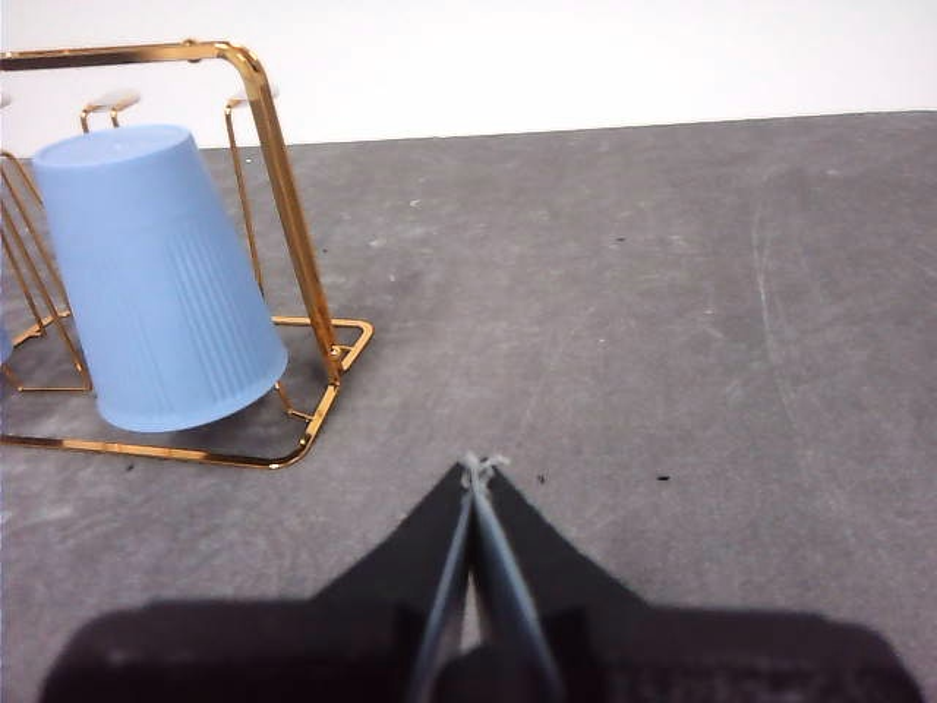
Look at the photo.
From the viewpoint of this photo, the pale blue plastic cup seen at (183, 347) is 26 centimeters away.
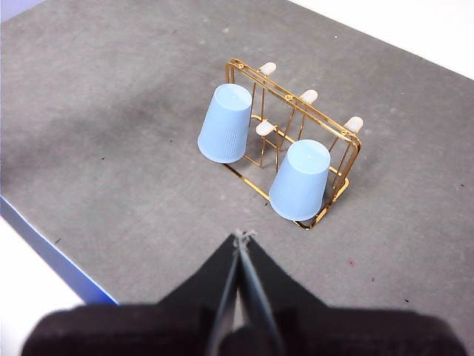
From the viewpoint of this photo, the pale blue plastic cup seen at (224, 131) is 47 centimeters away.
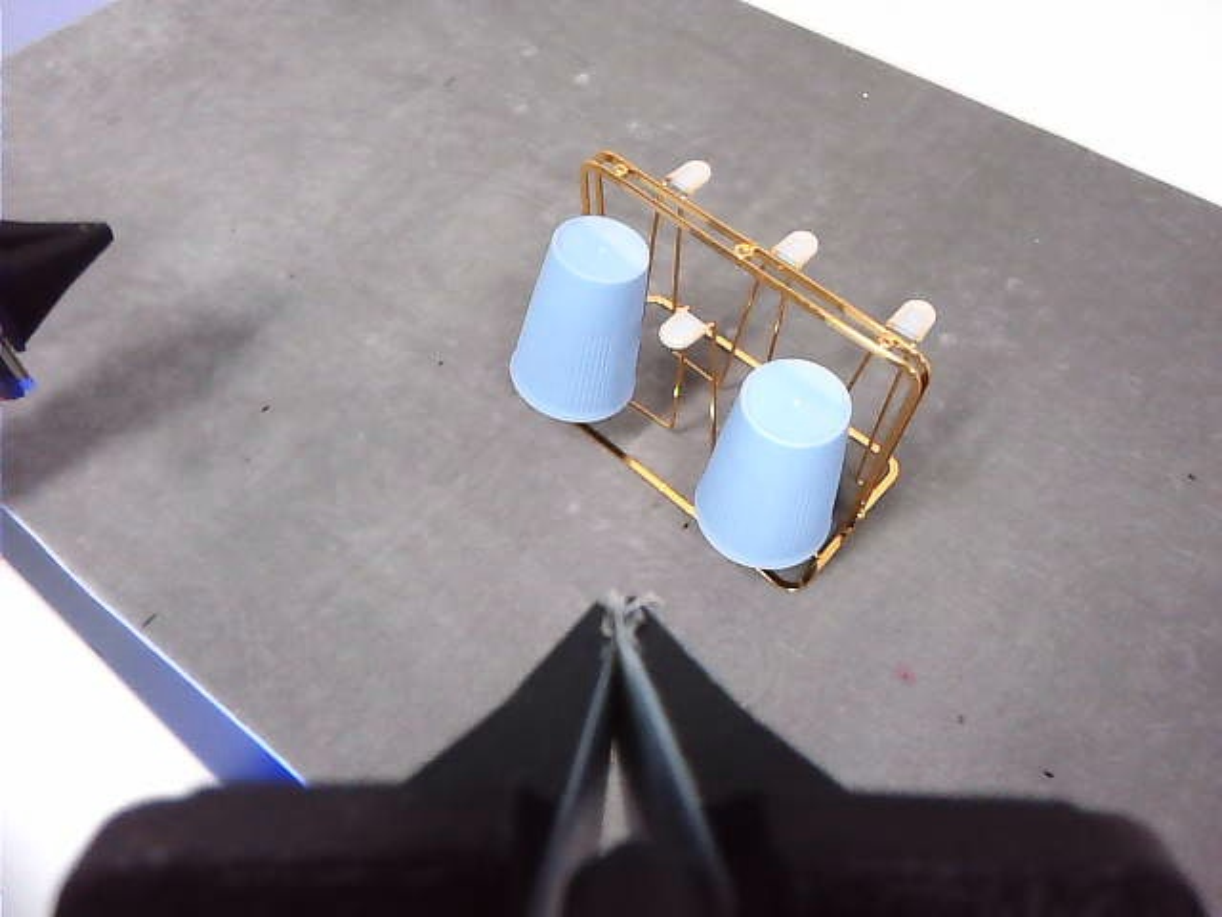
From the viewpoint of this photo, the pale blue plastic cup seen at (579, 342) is 48 centimeters away.
